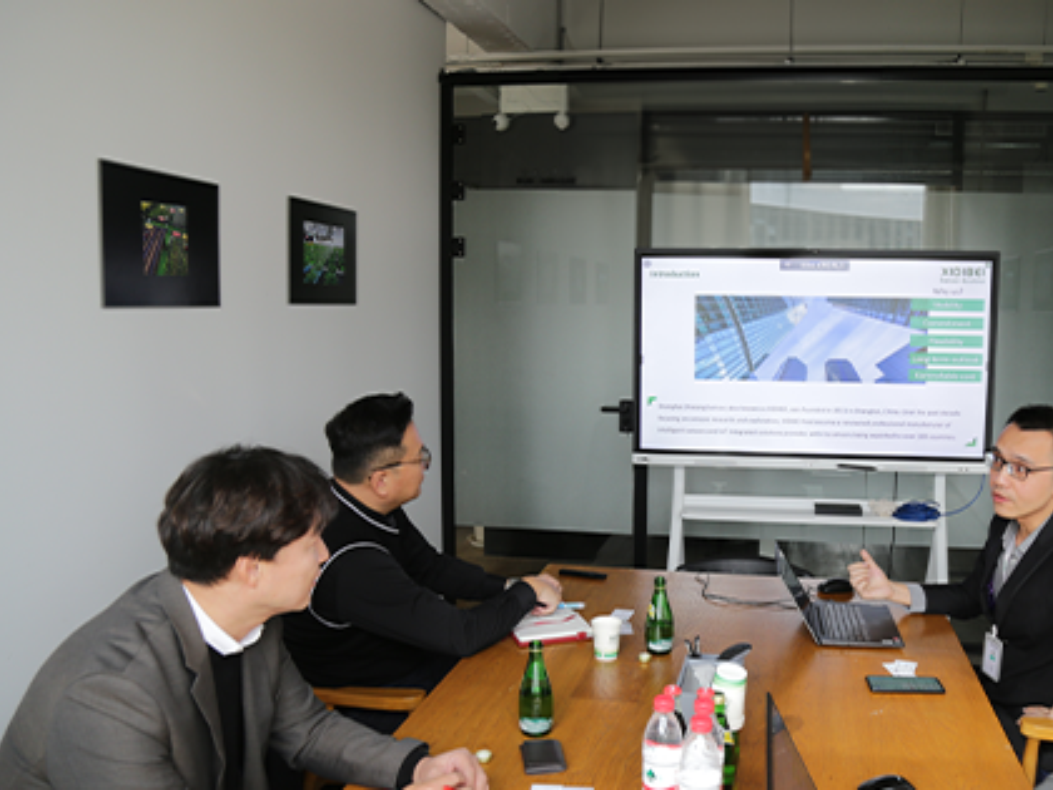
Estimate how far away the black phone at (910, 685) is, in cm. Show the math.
Edges: (866, 683), (943, 686)
True size across the line of sight ≈ 18.2 cm
Apparent size = √((943 - 866)² + (686 - 683)²) = 77 px
Focal length ≈ 890 px
Distance = focal length × true size / apparent size = 890 × 18.2 / 77 = 210.4 cm
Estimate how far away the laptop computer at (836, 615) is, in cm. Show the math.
Edges: (776, 570), (904, 644)
True size across the line of sight ≈ 40.7 cm
Apparent size = √((904 - 776)² + (644 - 570)²) = 148 px
Distance = focal length × true size / apparent size = 890 × 40.7 / 148 = 244.8 cm
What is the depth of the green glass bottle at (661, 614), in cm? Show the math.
Edges: (659, 574), (659, 655)
True size across the line of sight ≈ 20.5 cm
Apparent size = 655 - 574 = 81 px
Distance = focal length × true size / apparent size = 890 × 20.5 / 81 = 225.2 cm
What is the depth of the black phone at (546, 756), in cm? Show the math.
Edges: (521, 756), (564, 756)
True size across the line of sight ≈ 8.2 cm
Apparent size = 564 - 521 = 43 px
Distance = focal length × true size / apparent size = 890 × 8.2 / 43 = 169.7 cm
